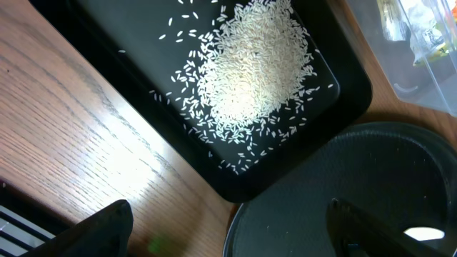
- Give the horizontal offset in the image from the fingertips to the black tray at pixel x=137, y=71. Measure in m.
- left: 0.093m
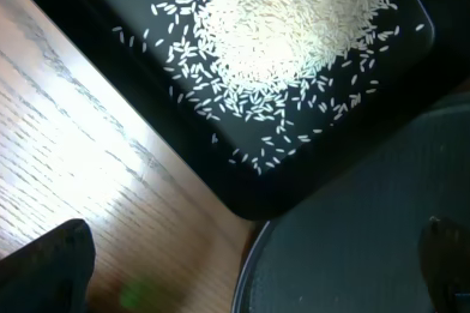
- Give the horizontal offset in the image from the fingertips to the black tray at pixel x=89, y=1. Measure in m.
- left: 0.101m
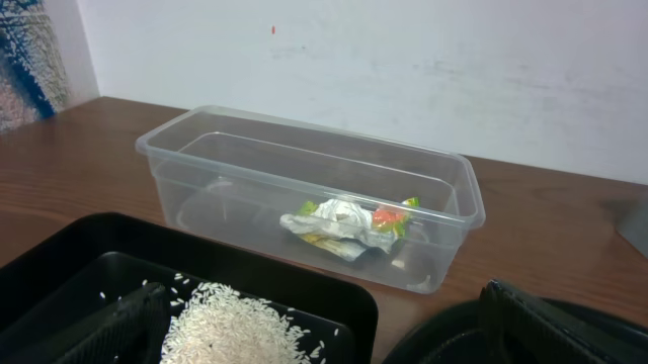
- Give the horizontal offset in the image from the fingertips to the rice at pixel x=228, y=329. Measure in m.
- left: 0.080m
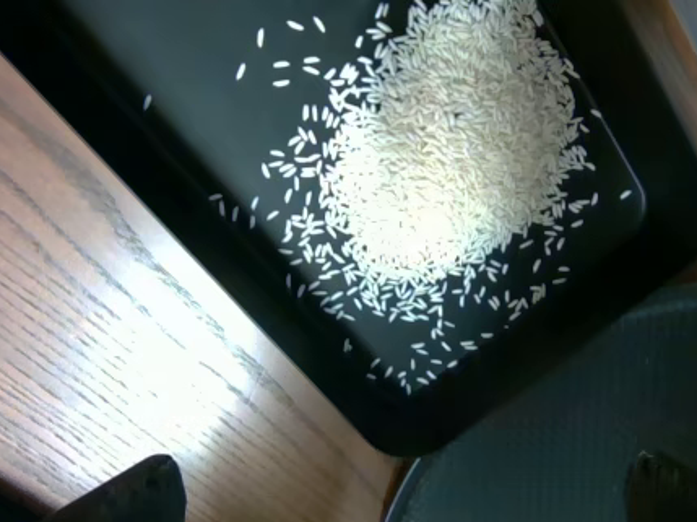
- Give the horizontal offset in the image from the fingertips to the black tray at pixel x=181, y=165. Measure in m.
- left: 0.100m
